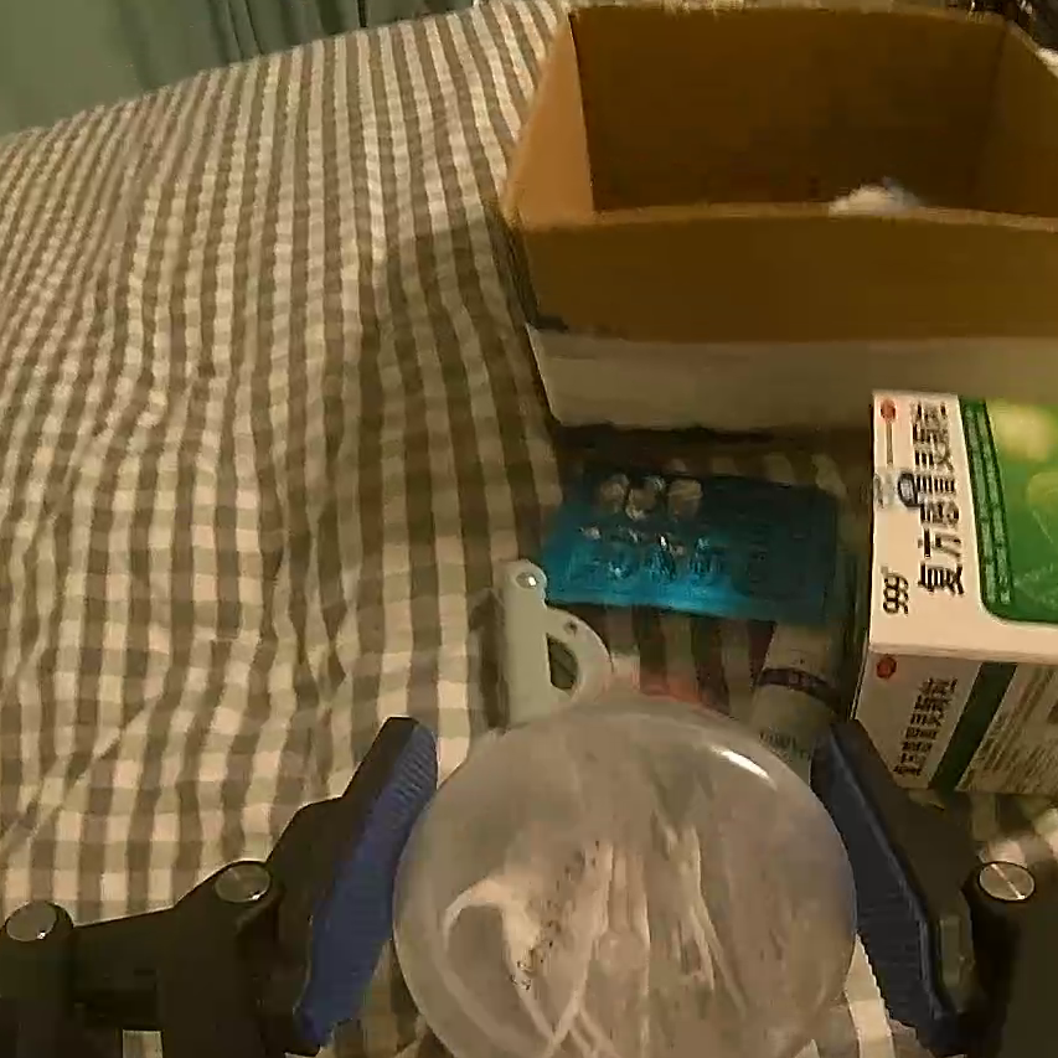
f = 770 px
How long is the blue blister pack, measured along its longest visible side?
97 mm
Which is more close to camera, the green-and-white carton or the blue blister pack?
the green-and-white carton
Tell me the distance from the viewpoint to the cardboard box near column 695, row 280.
205 mm
